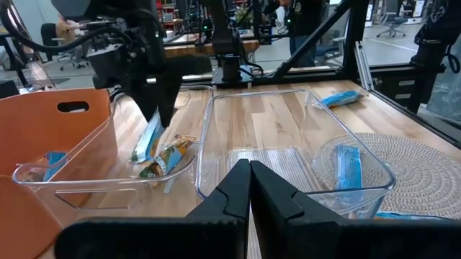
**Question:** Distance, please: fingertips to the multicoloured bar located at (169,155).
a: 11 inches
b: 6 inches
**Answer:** a: 11 inches

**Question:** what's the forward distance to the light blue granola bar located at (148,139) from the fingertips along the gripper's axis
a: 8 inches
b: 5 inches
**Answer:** a: 8 inches

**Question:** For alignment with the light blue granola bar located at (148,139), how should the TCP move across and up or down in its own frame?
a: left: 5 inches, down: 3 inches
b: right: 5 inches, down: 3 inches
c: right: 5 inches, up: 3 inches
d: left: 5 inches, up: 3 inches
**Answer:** a: left: 5 inches, down: 3 inches

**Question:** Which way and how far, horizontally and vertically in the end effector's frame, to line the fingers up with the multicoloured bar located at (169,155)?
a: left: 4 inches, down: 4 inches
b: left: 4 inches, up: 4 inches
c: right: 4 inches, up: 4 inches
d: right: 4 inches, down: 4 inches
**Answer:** a: left: 4 inches, down: 4 inches

